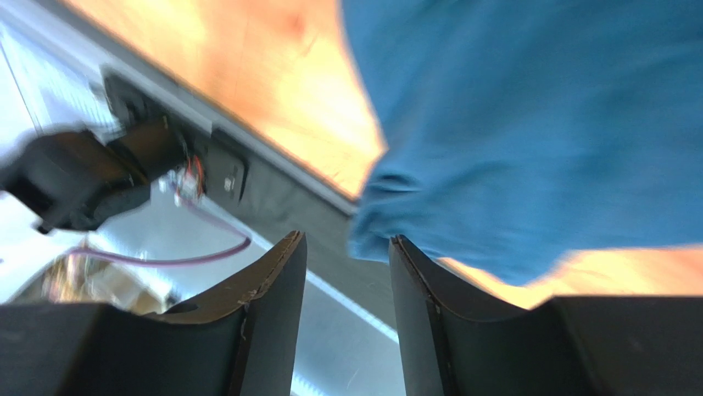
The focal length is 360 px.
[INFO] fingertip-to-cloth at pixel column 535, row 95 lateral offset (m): right 0.102
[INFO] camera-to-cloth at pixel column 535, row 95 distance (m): 0.188
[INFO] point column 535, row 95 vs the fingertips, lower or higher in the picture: higher
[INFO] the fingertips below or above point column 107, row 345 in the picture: above
